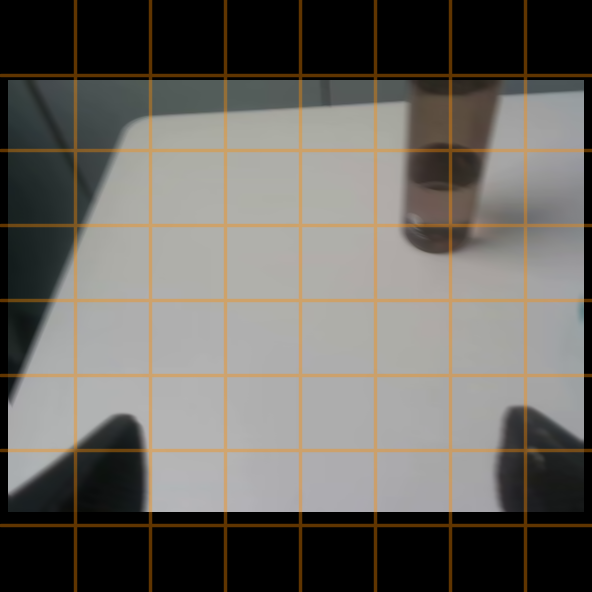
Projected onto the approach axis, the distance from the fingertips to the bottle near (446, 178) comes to 284 millimeters.
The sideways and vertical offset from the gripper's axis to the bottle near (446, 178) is 126 millimeters to the right and 22 millimeters up.
